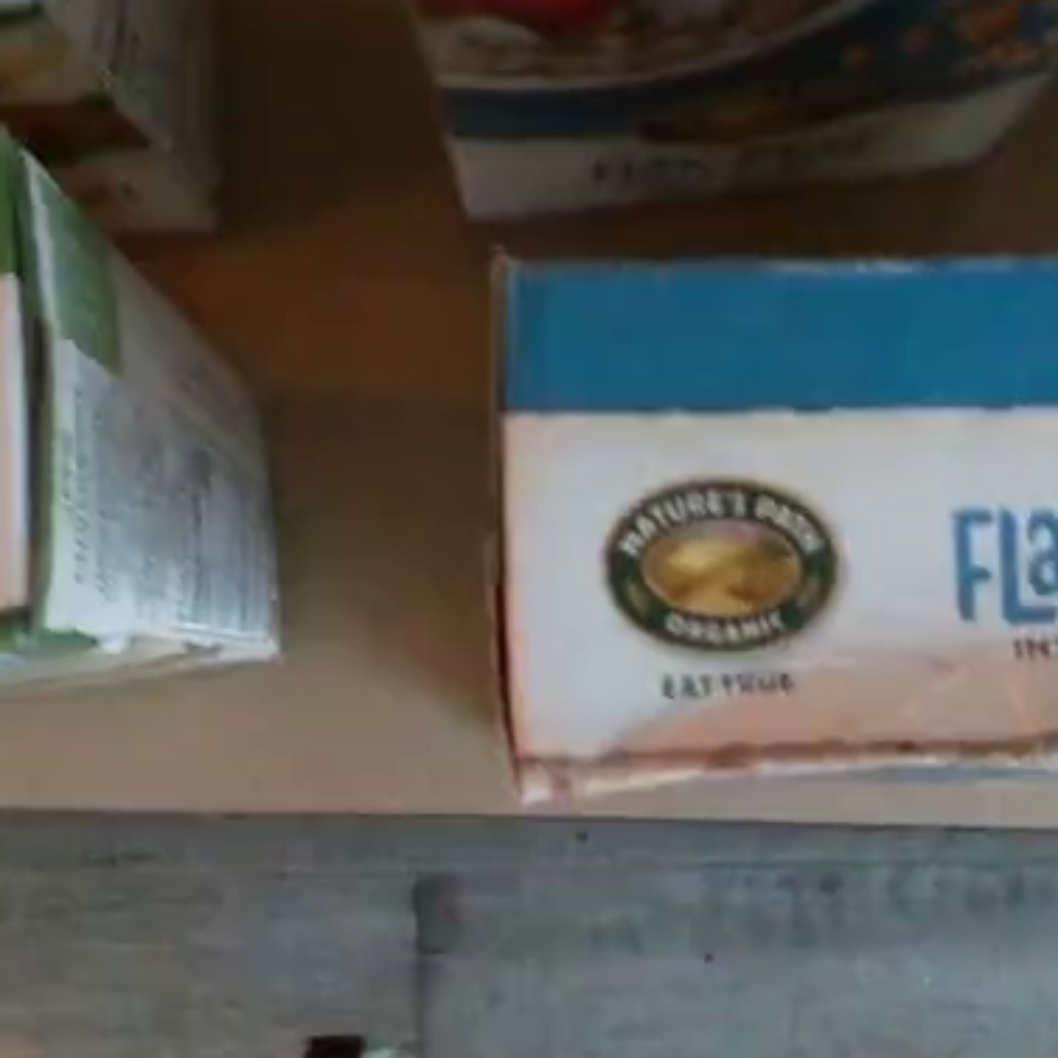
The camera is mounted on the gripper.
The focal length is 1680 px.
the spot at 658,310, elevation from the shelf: 20.1 centimeters.
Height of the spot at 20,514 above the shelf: 20.2 centimeters.
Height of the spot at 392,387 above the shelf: 0.0 centimeters.
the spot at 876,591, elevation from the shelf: 19.8 centimeters.
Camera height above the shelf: 40.7 centimeters.
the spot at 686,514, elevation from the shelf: 20.0 centimeters.
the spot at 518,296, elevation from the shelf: 20.1 centimeters.
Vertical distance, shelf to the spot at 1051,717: 20.0 centimeters.
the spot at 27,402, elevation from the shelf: 20.1 centimeters.
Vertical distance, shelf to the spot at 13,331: 20.2 centimeters.
